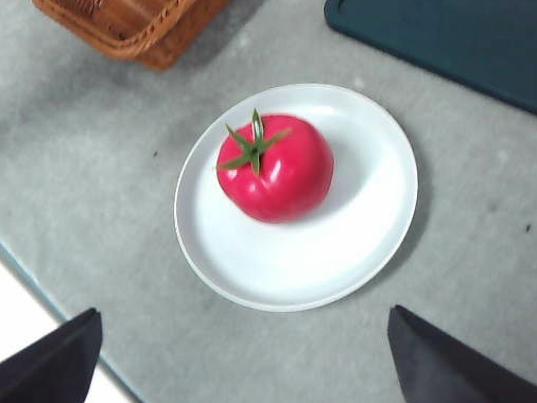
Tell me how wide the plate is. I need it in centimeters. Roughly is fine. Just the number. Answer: 18
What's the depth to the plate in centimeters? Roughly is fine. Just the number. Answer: 35
